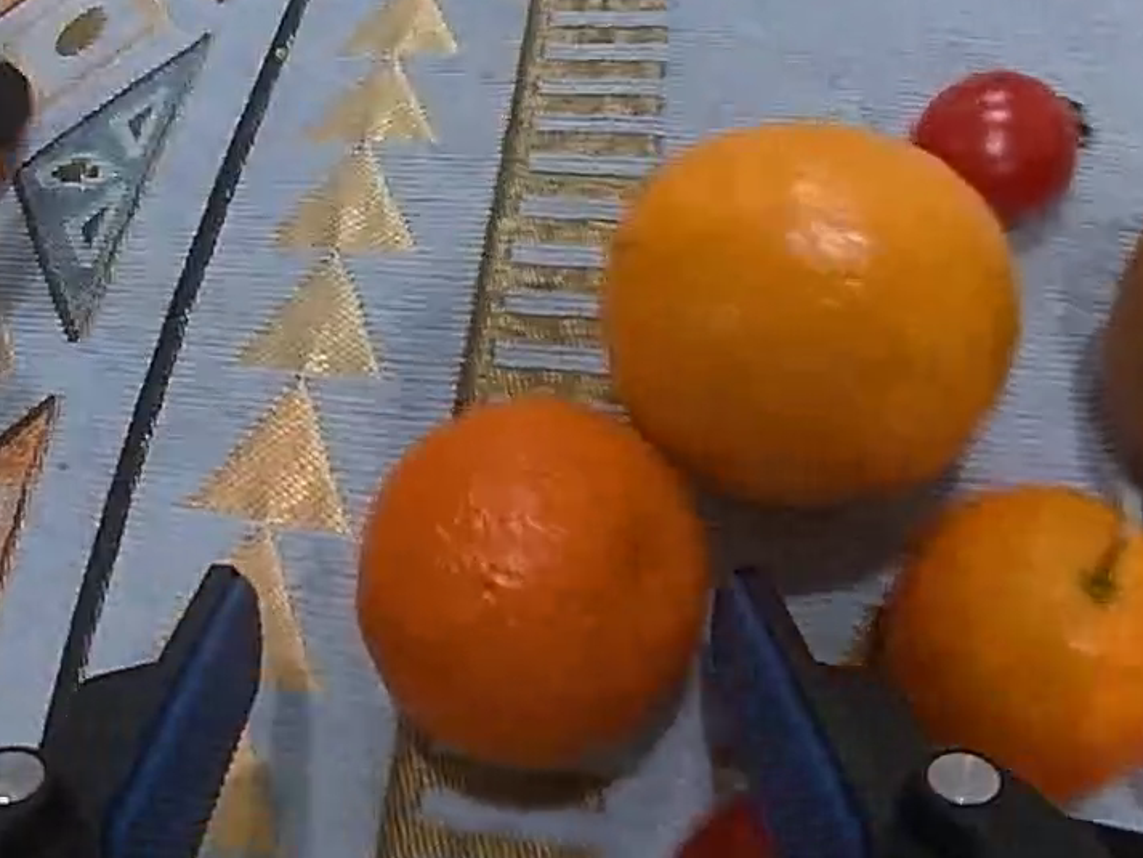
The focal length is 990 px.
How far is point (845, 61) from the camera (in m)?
0.188
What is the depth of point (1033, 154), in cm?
14.4
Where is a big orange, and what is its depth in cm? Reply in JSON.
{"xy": [811, 297], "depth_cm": 10.7}
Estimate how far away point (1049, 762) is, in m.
0.093
